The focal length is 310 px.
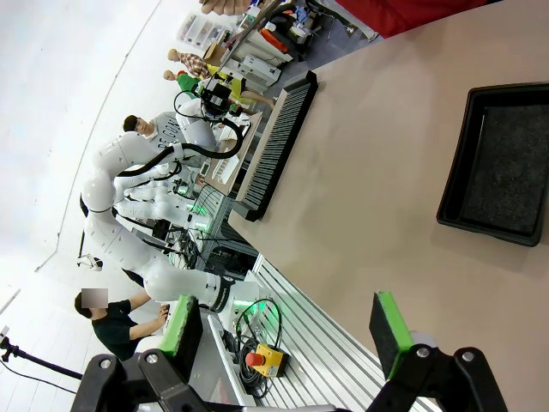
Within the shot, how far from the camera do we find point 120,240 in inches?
32.70

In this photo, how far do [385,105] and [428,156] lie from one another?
0.596 feet

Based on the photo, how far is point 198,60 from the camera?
361.0cm

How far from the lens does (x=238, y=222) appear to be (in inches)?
41.49

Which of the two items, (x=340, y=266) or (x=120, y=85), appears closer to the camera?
(x=340, y=266)

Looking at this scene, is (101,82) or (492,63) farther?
(101,82)

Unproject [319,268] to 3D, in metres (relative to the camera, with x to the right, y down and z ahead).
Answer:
(0.080, 0.102, 0.557)

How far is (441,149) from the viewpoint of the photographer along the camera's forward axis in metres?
0.388

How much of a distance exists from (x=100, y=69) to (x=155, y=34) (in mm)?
1061

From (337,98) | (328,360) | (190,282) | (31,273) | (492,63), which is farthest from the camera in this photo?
(31,273)

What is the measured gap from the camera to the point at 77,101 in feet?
13.362

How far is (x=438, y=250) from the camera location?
34.3 centimetres

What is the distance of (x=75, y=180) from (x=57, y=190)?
16.51 inches

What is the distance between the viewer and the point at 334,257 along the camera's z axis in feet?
1.731

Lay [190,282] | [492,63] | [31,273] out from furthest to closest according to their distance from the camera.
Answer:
[31,273], [190,282], [492,63]

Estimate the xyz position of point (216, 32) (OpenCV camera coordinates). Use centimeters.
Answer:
(-99.6, -302.7, 451.0)

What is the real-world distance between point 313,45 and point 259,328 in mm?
3687

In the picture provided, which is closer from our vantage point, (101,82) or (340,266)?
(340,266)

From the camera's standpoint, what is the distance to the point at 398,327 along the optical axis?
0.117 meters

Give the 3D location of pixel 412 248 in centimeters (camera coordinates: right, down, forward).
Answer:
(18.2, 4.8, 38.3)

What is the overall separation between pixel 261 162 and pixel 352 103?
418mm

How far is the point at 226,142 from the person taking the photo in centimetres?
239.6

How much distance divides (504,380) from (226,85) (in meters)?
0.910
